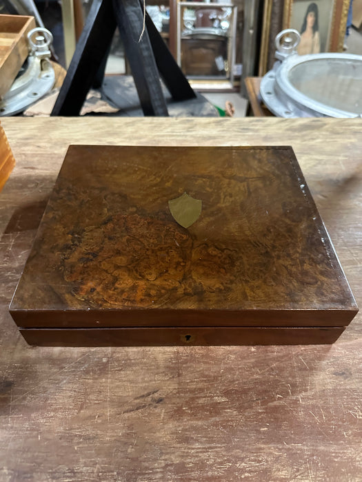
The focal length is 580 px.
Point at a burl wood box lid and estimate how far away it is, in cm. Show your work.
Location: (178, 264)
Edge pixels: (35, 242), (330, 244)
Span in pixels = sqrt((330 - 35)^2 + (244 - 242)^2) = 295 px
True span: about 29.7 cm
Distance = focal length * true span / span in pixels = 580 * 29.7 / 295 = 58.4 cm
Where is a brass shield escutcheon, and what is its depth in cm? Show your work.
Location: (185, 209)
Edge pixels: (169, 200), (198, 217)
Span in pixels = sqrt((198 - 169)^2 + (217 - 200)^2) = 34 px
True span: about 3.6 cm
Distance = focal length * true span / span in pixels = 580 * 3.6 / 34 = 61.4 cm
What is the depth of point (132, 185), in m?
0.67
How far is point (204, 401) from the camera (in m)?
0.54
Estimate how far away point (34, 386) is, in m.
0.55
